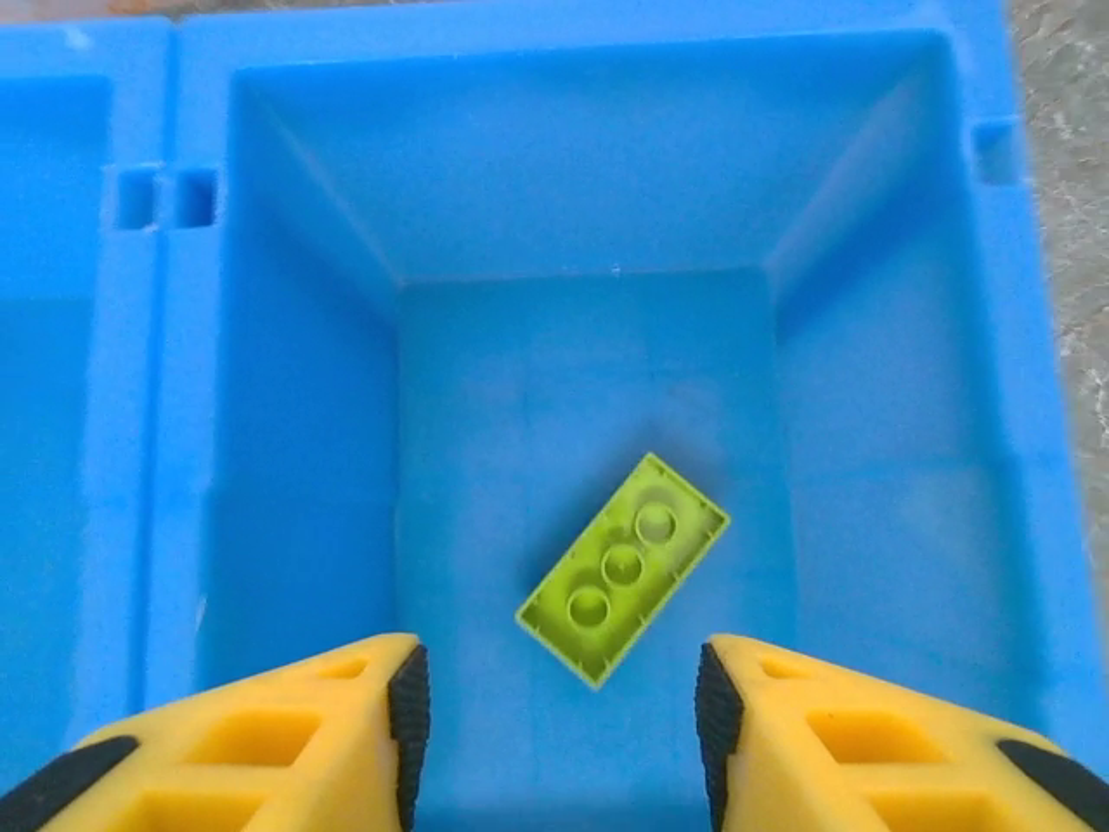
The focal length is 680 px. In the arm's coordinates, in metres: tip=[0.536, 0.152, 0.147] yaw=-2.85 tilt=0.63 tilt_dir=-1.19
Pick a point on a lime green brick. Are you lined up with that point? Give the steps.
Lime green brick: pixel (652, 533)
Where the gripper would land, going straight down: (587, 594)
Error right in the image ≈ 0.019 m
Error up in the image ≈ 0.018 m
Image right, in the arm's axes = (cos(yaw), sin(yaw)) = (cos(-2.85), sin(-2.85)) = (-0.958, -0.287)
Image up, in the arm's axes = (-sin(yaw), cos(yaw)) = (0.287, -0.958)
Move = error right × image right + error up × image up = 0.019 × (-0.958, -0.287) + 0.018 × (0.287, -0.958) = (-0.013, -0.023) m
New position = tip + move = (0.536, 0.152) + (-0.013, -0.023) = (0.523, 0.129) m
Length of the move = √((-0.013)² + (-0.023)²) = 0.026 m
Lined up (within 0.02 m)? 0.026 ≥ 0.02, so no
